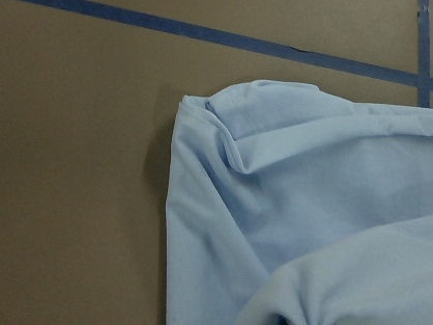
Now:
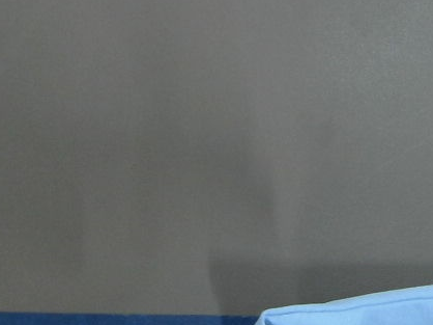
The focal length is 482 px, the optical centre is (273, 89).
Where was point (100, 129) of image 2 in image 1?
out of view
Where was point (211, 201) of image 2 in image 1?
out of view
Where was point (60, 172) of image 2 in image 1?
out of view
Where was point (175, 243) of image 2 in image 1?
out of view
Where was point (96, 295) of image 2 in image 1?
out of view
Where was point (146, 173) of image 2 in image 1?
out of view
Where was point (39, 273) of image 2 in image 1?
out of view
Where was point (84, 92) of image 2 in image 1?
out of view
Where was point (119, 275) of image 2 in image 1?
out of view
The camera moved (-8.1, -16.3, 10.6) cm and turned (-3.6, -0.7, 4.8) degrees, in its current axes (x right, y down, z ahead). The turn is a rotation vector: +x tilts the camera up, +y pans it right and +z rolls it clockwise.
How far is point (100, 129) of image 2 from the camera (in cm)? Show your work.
Same point in image 1: out of view, so can't triangulate
Depth ≈ 21.7 cm
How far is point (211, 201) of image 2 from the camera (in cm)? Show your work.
Same point in image 1: out of view, so can't triangulate
Depth ≈ 21.9 cm
